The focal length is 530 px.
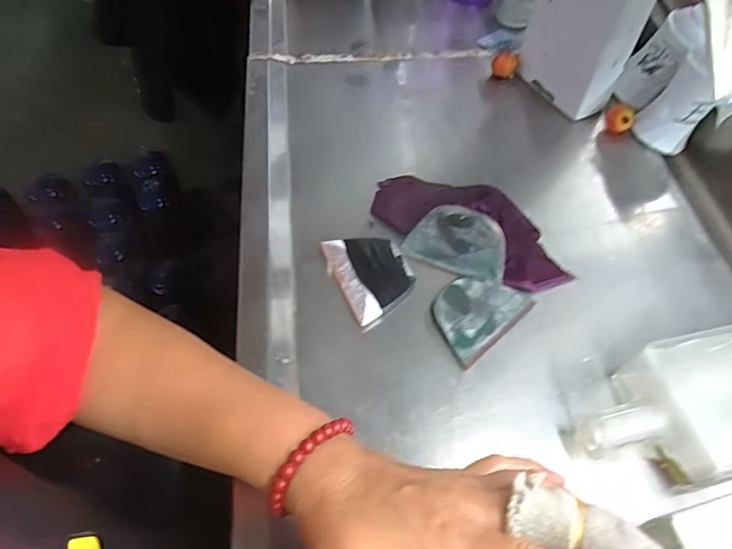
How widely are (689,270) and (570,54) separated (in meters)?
0.25

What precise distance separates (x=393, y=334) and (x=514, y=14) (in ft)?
1.63

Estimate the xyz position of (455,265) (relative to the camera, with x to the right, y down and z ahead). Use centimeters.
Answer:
(7.6, -0.7, 44.7)

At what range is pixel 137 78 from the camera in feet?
4.23

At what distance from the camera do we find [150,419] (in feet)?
1.00

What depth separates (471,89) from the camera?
2.001 ft

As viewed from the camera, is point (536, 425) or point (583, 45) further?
point (583, 45)

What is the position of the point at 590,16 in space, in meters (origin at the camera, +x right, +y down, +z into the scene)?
(0.214, -0.246, 0.503)

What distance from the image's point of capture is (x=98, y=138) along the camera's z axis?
4.948ft

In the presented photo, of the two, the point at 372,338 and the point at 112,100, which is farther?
the point at 112,100

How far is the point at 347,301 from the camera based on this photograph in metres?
0.43

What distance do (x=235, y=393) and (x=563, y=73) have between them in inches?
18.73

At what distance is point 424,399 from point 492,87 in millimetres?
396

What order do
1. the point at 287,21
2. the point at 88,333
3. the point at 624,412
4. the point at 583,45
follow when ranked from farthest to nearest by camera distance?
the point at 287,21, the point at 583,45, the point at 624,412, the point at 88,333

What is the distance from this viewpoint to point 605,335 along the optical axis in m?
0.42

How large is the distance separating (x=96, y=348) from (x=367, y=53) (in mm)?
474

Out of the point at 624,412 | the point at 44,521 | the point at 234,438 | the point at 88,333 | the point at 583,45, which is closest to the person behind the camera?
the point at 44,521

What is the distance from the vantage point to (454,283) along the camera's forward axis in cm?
42.9

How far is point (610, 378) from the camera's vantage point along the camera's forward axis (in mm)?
400

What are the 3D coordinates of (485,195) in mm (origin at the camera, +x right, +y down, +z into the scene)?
(106, -70, 468)

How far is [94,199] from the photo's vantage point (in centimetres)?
111.7

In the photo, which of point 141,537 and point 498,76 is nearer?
point 141,537

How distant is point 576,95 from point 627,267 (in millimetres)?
198
